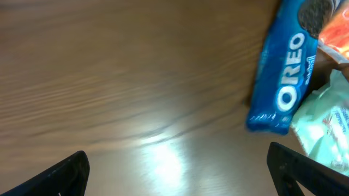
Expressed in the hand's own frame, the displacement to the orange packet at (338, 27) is 163 millimetres right, 62 millimetres up and 117 millimetres forward.
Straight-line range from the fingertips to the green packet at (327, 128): 198 millimetres.
